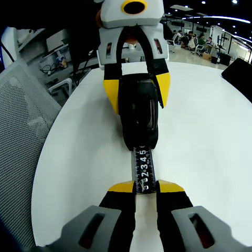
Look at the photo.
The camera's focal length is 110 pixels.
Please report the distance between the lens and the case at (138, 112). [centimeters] ~11.1 cm
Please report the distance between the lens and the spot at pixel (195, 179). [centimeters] ~10.7 cm
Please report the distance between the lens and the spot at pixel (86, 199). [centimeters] ~11.3 cm
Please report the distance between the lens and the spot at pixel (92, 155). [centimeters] ~15.6 cm
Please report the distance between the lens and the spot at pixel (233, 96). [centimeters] ~20.8 cm
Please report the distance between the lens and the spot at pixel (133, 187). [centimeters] ~8.9 cm
